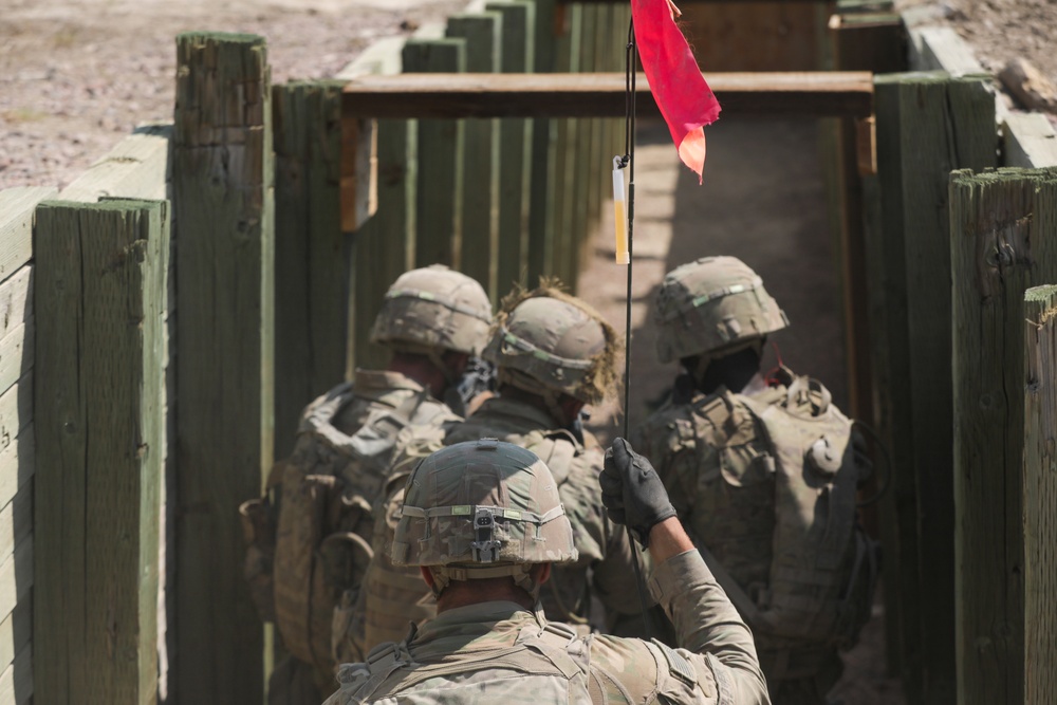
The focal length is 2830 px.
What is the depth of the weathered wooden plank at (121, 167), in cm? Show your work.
Endpoints: (57, 195), (168, 190)
Real span ~ 38.1 cm
Span in pixels = sqrt((168 - 57)**2 + (195 - 190)**2) = 111 px
Distance = focal length * real span / span in pixels = 2830 * 38.1 / 111 = 971.4 cm
